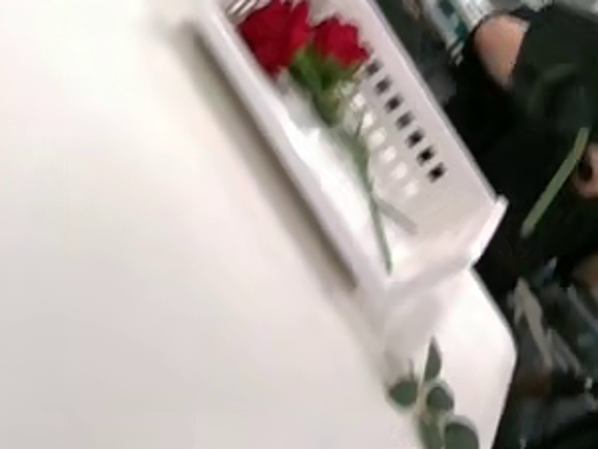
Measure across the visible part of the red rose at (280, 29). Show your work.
Physical span ≈ 5.8 cm
Opposite edges: (264, 4), (296, 52)
Apparent span = sqrt((296 - 264)^2 + (52 - 4)^2) = 58 px
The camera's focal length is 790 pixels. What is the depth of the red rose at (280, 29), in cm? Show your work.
Depth = focal length * physical span / apparent span = 790 * 5.8 / 58 = 79.0 cm
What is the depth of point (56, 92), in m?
0.524
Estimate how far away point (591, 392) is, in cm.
121.4
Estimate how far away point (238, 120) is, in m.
0.734
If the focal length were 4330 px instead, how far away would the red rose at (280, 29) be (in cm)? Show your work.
Depth = focal length * physical span / apparent span = 4330 * 5.8 / 58 = 433.0 cm
